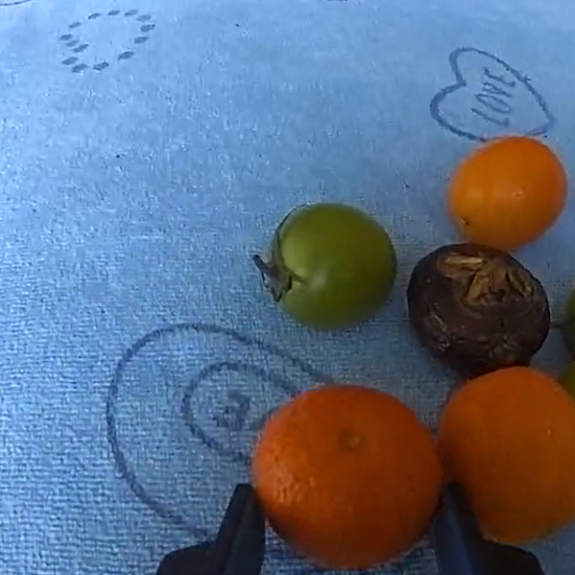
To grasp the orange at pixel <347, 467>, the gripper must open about 4cm.
